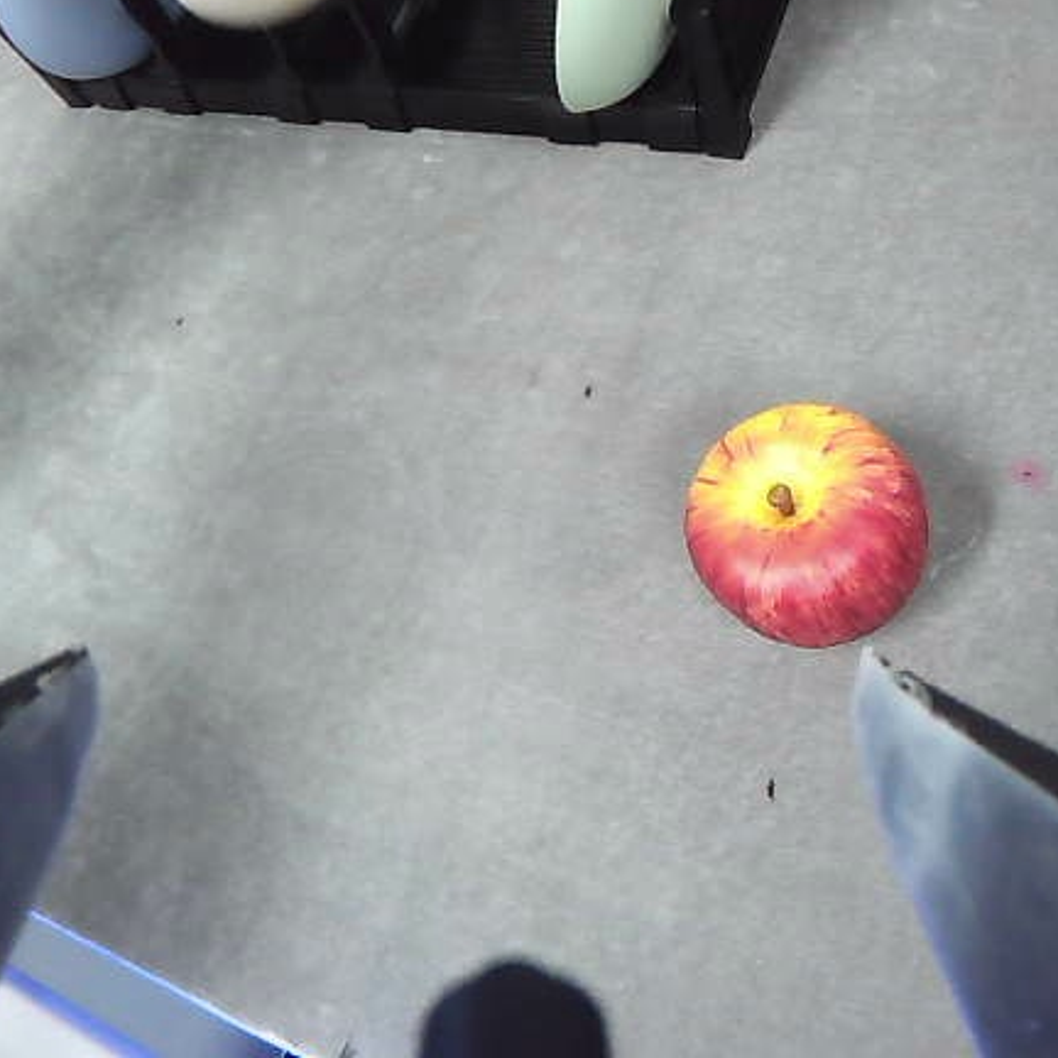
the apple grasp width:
2.8 inches
